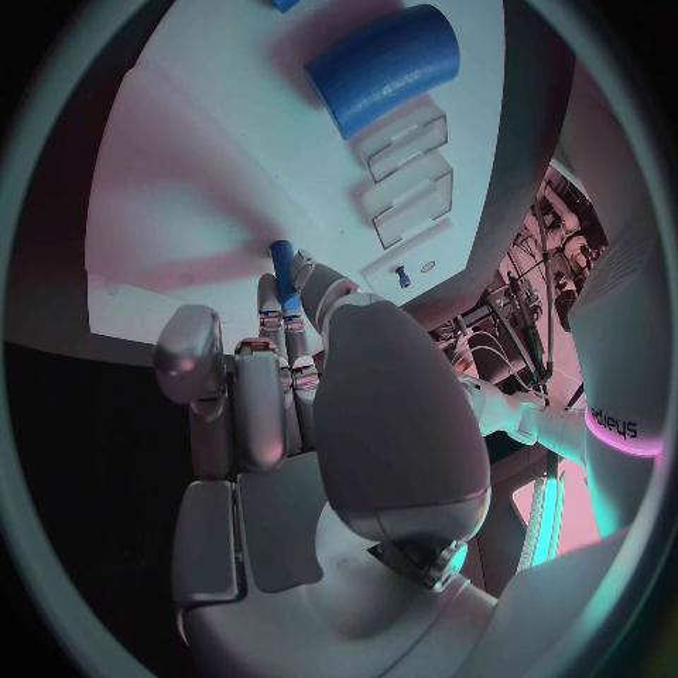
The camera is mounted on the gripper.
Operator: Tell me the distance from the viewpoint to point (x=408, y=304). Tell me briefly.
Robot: Roughly 350 mm from the viewpoint.
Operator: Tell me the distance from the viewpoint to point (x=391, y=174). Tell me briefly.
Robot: Roughly 102 mm from the viewpoint.
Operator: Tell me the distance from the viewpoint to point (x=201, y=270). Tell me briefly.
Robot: Roughly 125 mm from the viewpoint.
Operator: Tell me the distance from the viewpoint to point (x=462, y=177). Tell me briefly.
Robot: Roughly 124 mm from the viewpoint.
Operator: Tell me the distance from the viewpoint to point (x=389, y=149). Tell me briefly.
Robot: Roughly 90 mm from the viewpoint.
